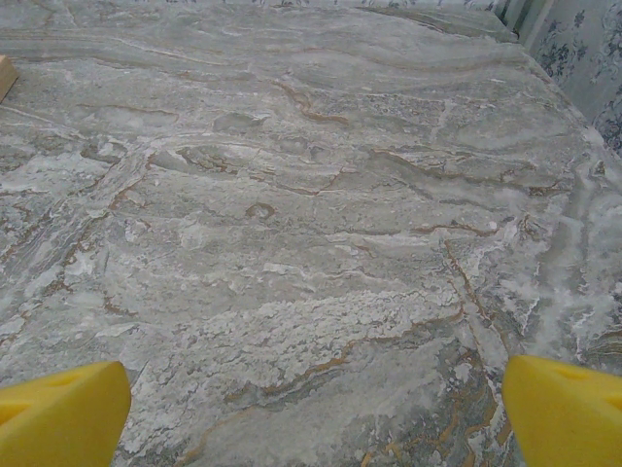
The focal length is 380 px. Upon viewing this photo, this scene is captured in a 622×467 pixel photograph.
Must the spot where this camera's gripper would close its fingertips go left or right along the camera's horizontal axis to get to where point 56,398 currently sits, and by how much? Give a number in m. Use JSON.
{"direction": "left", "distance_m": 0.050}

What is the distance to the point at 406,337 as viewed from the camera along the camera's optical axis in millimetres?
160

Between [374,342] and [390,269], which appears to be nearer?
[374,342]

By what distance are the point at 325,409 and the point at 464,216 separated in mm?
125

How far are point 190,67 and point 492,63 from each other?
0.244m

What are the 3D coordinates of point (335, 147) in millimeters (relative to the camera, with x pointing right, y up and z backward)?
(14, 53, -235)

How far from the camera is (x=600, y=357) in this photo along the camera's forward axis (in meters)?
0.159

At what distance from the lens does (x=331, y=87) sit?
0.909 feet

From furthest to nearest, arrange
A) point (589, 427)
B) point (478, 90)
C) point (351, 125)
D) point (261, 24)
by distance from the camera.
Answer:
1. point (261, 24)
2. point (478, 90)
3. point (351, 125)
4. point (589, 427)

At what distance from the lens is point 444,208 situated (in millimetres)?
208

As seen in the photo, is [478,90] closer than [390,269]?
No

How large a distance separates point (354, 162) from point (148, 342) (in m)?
0.146

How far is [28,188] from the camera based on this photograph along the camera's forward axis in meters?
0.201

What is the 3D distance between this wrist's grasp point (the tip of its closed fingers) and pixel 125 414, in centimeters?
4.8

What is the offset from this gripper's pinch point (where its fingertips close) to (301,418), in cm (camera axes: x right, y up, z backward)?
(-0.5, -3.2, -4.5)

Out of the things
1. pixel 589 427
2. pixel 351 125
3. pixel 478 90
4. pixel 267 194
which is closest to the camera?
pixel 589 427

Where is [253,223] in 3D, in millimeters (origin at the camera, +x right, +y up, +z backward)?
(-30, 5, -194)

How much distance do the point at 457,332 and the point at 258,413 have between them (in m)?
0.089

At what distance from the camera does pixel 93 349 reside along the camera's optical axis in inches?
5.90

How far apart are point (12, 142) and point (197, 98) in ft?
0.369

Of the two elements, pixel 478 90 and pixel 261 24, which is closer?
pixel 478 90

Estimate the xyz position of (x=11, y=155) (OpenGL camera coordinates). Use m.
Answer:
(-0.173, 0.045, -0.215)

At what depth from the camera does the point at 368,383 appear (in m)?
0.148

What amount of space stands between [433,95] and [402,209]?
0.121 m

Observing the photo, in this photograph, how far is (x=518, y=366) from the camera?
8.9 cm

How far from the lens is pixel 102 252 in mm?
178

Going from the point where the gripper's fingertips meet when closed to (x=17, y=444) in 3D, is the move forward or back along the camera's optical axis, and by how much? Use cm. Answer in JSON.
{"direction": "back", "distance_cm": 3.2}
